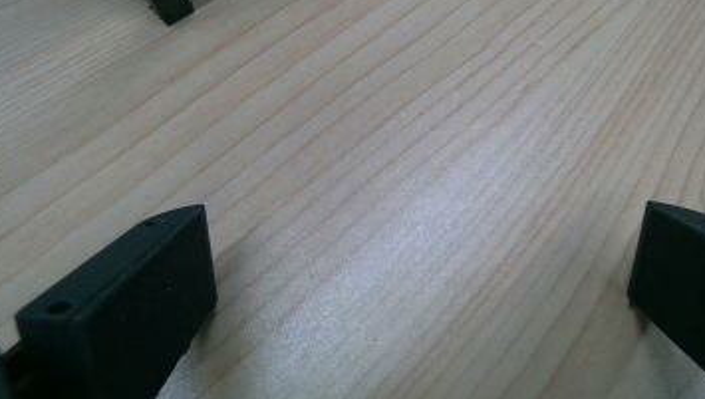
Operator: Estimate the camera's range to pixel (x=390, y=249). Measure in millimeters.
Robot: about 76 mm
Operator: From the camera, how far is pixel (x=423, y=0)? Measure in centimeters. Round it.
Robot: about 10 cm
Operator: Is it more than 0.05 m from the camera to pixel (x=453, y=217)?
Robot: yes
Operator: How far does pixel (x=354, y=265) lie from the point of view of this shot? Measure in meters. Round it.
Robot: about 0.08 m
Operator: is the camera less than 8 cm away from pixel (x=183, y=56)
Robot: no
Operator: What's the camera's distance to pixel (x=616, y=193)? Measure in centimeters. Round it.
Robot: about 8 cm
